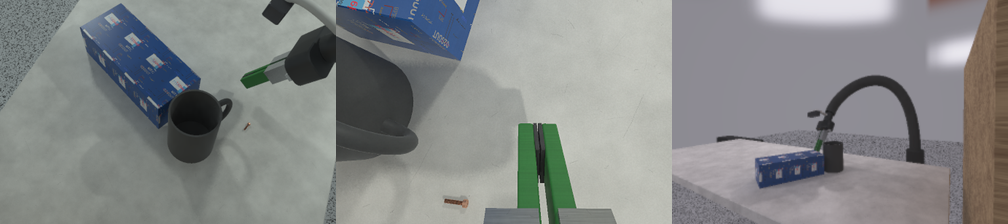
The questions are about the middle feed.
Query: Tell me how much farther the gripper must advance to line up with the bolt. Measure in centimeters. A rough figure will do. Reply in plain English.
Result: About 1 centimetre, forward only.
Query: how far is the bolt off the gripper line vertically in the hand cam
Measure in centimeters. A rough figure will do. Reply in plain English.
Result: You need 6 centimetres down.
Query: Where does the bolt sit, left or right, with respect to the gripper? Reply in plain English.
Result: The bolt? left.
